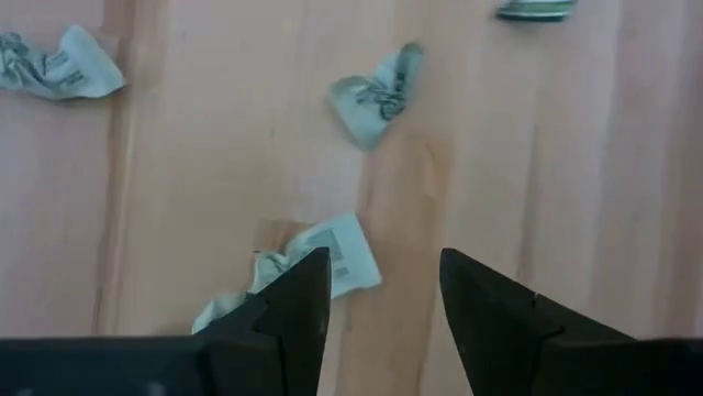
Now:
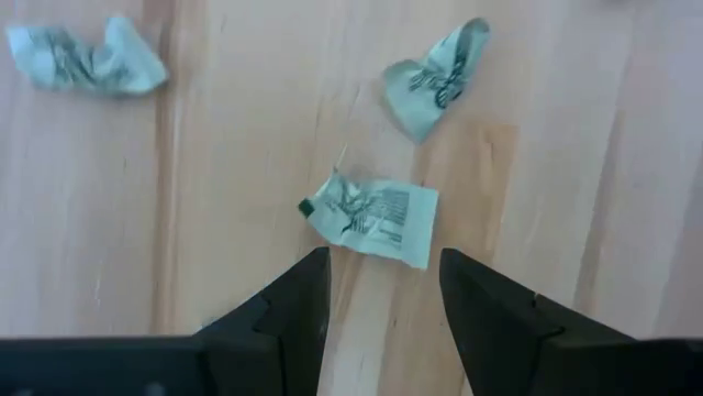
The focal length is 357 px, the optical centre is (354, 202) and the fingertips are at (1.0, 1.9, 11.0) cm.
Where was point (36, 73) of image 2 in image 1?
out of view
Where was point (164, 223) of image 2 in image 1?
[112, 229]
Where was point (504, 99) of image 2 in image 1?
[441, 115]
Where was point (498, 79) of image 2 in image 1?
[434, 97]
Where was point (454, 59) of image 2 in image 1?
[394, 77]
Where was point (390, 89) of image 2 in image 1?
[339, 102]
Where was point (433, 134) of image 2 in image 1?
[380, 143]
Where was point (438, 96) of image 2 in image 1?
[383, 109]
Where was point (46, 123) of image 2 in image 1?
out of view
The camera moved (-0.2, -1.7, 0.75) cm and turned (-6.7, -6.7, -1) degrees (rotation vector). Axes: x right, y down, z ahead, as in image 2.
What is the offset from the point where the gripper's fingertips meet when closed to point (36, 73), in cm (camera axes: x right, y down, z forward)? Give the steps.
Match in image 1: out of view, so can't triangulate
Depth ≈ 13.0 cm
Right of the camera ≈ -11.7 cm
Down from the camera ≈ -4.8 cm
From the fingertips = (right, down, depth) − fingertips = (-11.7, -4.8, 13.0) − (1.0, 1.9, 11.0) = (-12.7, -6.7, 2.0) cm
If I closed now, would that point be between the fingertips? no
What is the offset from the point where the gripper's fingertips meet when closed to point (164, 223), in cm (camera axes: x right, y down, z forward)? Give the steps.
Match in image 1: (112, 229)
Lens distortion: small
With the camera's turn undone = (112, 229) rotated by (6.7, 6.7, 1) degrees = (169, 183)
Parallax in y = 183 − 223 = -40 px
Pixels from centre = 183 − 202 = -19 px
Depth = (focal length × move down − pixels from centre × move ahead) ÷ parallax = (357 × (-1.7) − (-19) × 0.75) ÷ (-40) = (-606.9 − (-14.25)) ÷ (-40) = -592.65 ÷ (-40) = 14.8 cm
Right of the camera = (x − centre x) × depth ÷ focal length = (164 − 354) × 14.8 ÷ 357 = -7.9 cm
Down from the camera = (y − centre y) × depth ÷ focal length = (223 − 202) × 14.8 ÷ 357 = 0.9 cm
From the fingertips = (right, down, depth) − fingertips = (-7.9, 0.9, 14.8) − (1.0, 1.9, 11.0) = (-8.9, -1.0, 3.8) cm
If I closed now, would that point be between the fingertips? no
